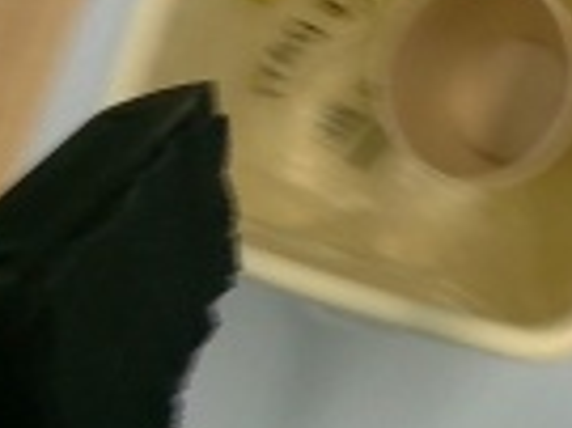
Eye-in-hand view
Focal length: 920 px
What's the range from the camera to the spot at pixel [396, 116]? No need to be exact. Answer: 33 centimeters
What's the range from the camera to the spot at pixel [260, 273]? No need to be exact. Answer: 26 centimeters
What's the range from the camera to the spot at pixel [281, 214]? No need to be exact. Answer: 38 centimeters
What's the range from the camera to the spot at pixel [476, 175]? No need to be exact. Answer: 33 centimeters
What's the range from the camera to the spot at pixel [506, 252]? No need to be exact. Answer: 37 centimeters
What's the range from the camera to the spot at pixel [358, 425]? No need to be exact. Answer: 40 centimeters
